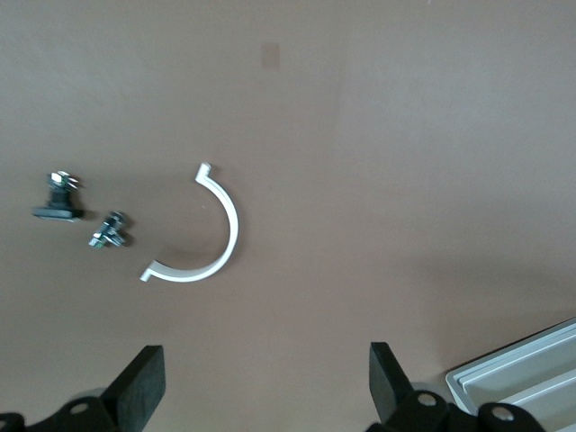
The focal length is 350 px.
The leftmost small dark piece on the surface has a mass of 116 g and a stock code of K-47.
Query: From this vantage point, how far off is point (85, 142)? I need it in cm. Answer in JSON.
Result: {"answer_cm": 47.6}
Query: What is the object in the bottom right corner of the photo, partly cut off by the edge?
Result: It appears to be a pale grey, tray-like object with a raised rim.
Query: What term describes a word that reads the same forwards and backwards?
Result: Such a word is called a palindrome.
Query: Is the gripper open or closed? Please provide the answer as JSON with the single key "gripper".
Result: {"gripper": "open"}
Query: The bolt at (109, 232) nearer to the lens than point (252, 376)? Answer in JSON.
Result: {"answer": true}
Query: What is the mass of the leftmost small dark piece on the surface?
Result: The mass of the leftmost small dark piece is 116 g.
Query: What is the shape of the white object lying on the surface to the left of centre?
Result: A curved, C-shaped arc
